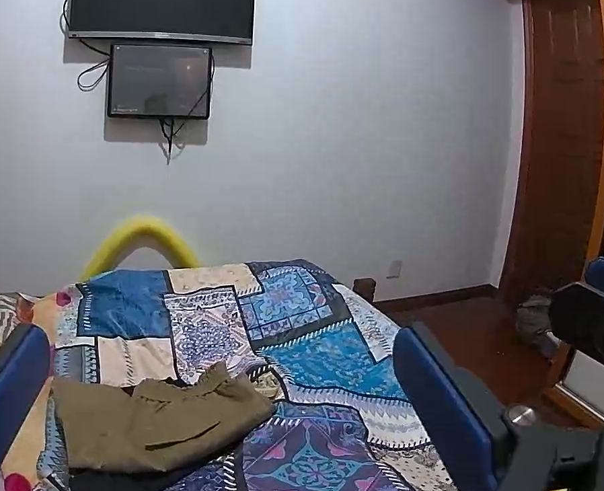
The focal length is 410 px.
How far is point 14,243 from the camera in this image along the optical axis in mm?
1409

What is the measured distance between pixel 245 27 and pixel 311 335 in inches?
48.46

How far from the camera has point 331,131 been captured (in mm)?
1830

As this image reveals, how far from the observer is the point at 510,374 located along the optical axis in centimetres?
169.8

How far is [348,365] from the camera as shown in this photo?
2.506 feet

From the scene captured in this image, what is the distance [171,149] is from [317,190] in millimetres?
688

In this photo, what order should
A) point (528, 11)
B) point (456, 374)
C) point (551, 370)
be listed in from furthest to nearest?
1. point (528, 11)
2. point (551, 370)
3. point (456, 374)

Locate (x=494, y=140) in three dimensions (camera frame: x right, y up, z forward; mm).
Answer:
(1201, 603, 2287)

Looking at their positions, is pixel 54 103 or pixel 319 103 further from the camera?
pixel 319 103

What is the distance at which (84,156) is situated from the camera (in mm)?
1442

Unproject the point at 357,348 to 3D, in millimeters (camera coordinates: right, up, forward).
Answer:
(122, -216, 855)

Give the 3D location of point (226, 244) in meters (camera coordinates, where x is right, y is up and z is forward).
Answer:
(-0.330, 0.004, 1.791)

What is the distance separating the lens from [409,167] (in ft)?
6.79

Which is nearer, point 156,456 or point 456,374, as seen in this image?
point 456,374

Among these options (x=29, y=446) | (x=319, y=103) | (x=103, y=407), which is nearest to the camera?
(x=29, y=446)

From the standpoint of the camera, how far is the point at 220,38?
1.45 meters

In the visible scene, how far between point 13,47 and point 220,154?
0.98 m

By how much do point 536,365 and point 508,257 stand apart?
2.855 feet

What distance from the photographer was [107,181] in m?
1.51

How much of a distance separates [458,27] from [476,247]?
51.63 inches

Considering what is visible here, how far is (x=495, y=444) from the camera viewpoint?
0.249 ft

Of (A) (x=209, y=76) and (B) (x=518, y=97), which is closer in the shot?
(A) (x=209, y=76)

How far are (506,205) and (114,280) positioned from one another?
2364mm
